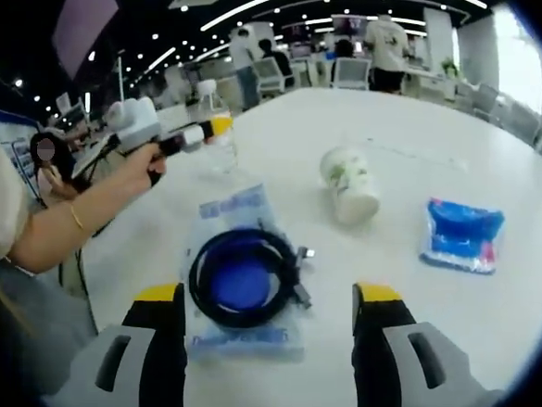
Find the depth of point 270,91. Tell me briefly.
The depth at point 270,91 is 255.2 cm.
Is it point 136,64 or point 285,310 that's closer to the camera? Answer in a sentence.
Weighing point 136,64 against point 285,310 for camera distance, the nearer is point 285,310.
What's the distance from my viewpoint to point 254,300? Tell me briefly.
The depth at point 254,300 is 16.9 cm.
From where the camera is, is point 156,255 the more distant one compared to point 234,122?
No
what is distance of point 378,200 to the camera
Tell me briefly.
The camera sees point 378,200 at a depth of 19.4 cm.
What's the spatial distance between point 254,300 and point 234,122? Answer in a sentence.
The vector from point 254,300 to point 234,122 has a length of 60.6 cm.
